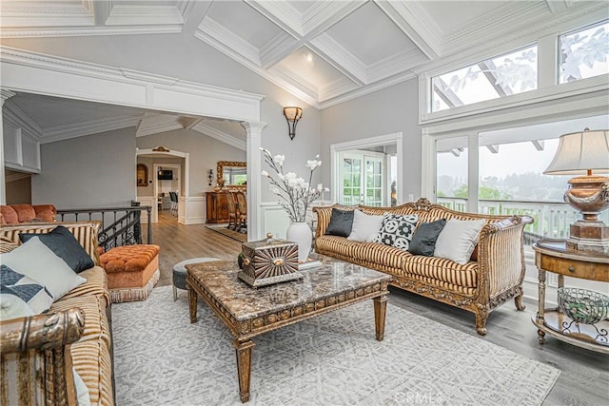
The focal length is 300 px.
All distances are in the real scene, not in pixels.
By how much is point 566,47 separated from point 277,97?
3.80 meters

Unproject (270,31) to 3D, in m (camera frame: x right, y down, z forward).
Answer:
(-0.49, -2.47, 4.27)

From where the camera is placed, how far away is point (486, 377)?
1801 millimetres

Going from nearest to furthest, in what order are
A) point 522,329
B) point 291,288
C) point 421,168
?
point 291,288 < point 522,329 < point 421,168

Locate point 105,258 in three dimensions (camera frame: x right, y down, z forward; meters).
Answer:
(-2.10, 0.58, 3.12)

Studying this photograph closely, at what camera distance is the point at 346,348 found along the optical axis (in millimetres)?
2113

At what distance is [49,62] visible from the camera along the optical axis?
331 cm

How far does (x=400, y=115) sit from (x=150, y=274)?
3865 mm

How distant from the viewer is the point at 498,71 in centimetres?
331

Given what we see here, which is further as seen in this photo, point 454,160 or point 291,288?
point 454,160

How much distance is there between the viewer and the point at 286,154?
5.30 meters

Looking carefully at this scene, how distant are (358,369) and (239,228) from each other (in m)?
6.38

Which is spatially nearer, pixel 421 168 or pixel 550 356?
pixel 550 356

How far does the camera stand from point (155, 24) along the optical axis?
3.89 metres

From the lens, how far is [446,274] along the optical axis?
261cm

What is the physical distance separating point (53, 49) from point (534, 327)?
18.3ft

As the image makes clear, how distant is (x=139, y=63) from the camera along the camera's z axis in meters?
3.88

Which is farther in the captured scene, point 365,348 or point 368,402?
point 365,348

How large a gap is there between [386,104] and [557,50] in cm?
202

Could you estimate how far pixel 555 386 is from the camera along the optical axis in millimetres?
1717

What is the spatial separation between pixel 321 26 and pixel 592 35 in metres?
2.66

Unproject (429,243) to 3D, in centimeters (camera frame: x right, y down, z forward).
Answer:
(123, 40, 291)

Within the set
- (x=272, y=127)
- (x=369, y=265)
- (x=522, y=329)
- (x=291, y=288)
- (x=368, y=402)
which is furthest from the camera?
(x=272, y=127)
